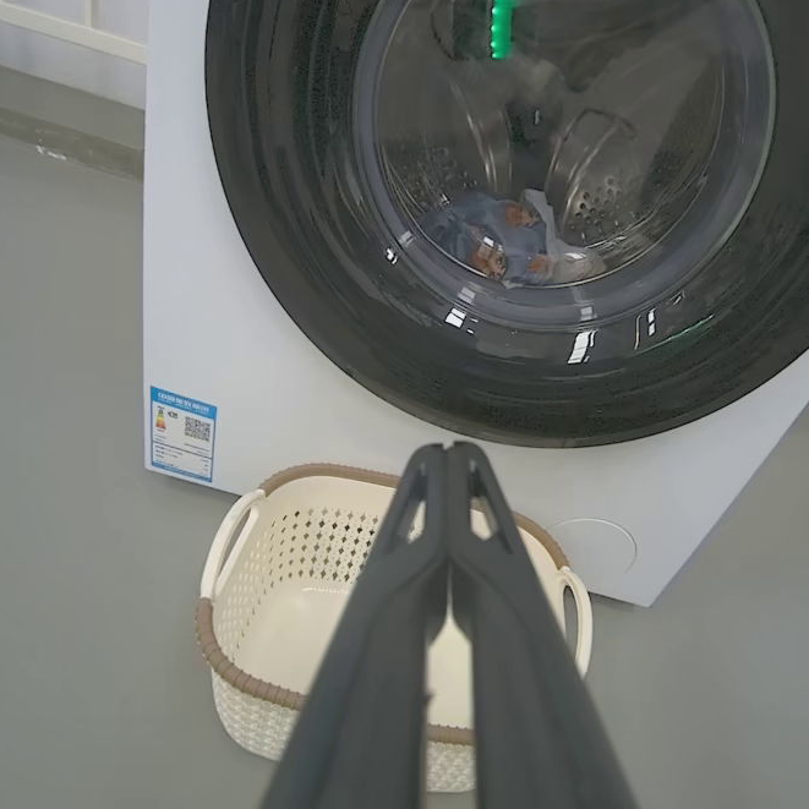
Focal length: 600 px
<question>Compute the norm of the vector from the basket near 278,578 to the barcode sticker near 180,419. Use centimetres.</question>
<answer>18.0 centimetres</answer>
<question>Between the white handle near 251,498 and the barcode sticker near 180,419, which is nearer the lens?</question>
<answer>the white handle</answer>
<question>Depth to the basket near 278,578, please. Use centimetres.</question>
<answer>55.9 centimetres</answer>
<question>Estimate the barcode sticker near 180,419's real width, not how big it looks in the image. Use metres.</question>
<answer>0.065 metres</answer>
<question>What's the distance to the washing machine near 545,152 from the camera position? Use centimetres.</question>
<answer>48.6 centimetres</answer>
